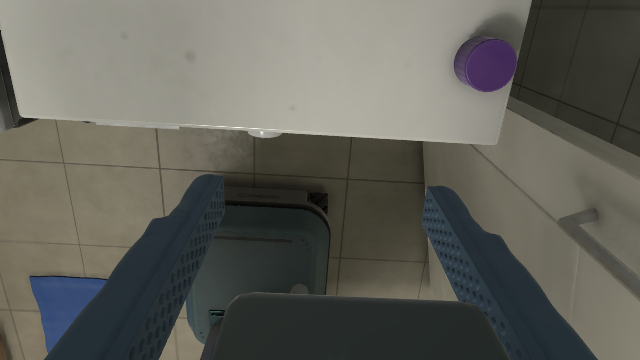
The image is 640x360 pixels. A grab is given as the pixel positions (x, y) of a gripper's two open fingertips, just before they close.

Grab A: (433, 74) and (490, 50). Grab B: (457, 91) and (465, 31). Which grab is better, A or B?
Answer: B

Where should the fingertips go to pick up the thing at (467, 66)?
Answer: [[465, 94], [496, 28]]

